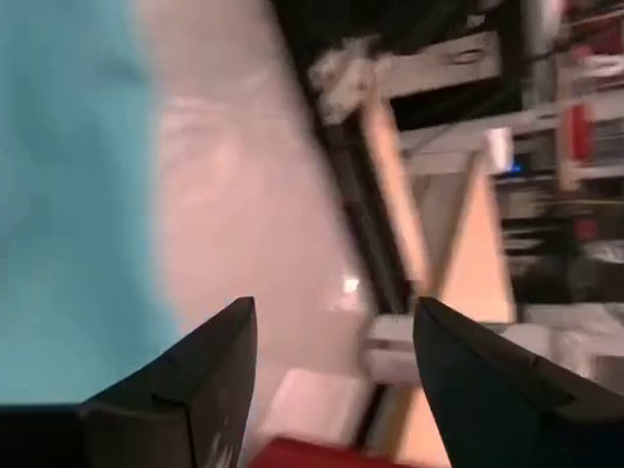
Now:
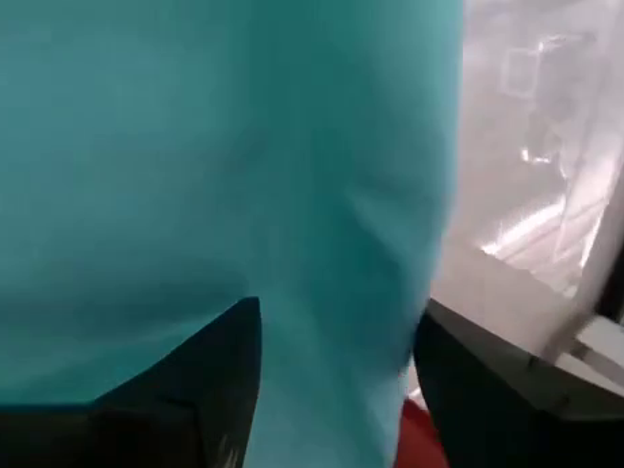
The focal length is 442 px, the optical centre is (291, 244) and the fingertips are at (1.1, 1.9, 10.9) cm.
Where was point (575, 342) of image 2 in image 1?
[375, 338]
